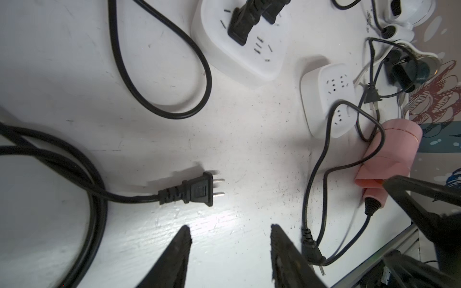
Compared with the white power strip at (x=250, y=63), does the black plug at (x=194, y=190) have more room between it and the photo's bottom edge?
no
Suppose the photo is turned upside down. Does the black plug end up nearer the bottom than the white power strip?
no
